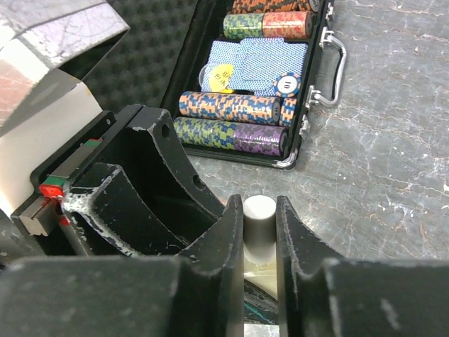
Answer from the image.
Question: What's the approach distance from the fingertips to the black case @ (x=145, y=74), in inches?
Answer: 12.7 inches

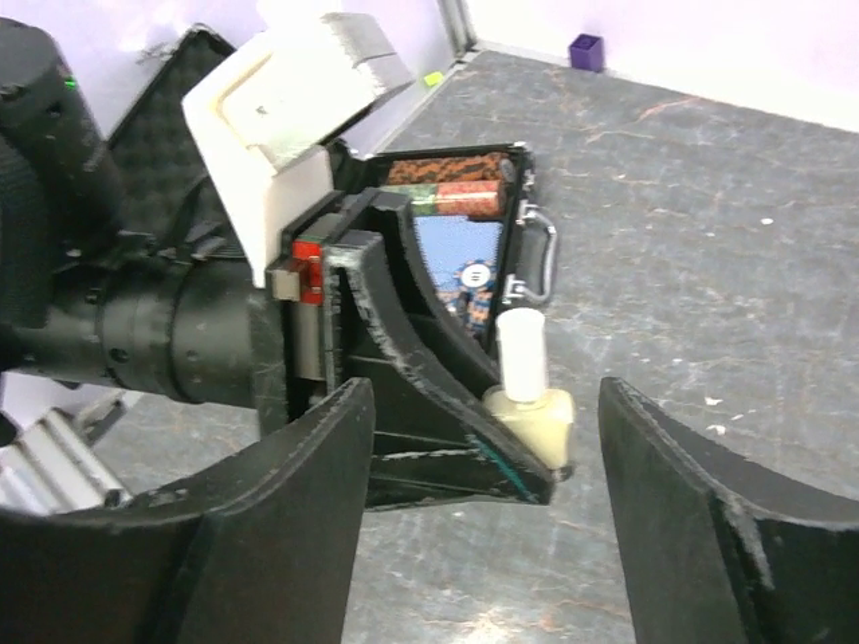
Question: What's the approach distance from the fingertips to the white cap @ (x=522, y=321), in inches?
Answer: 1.8 inches

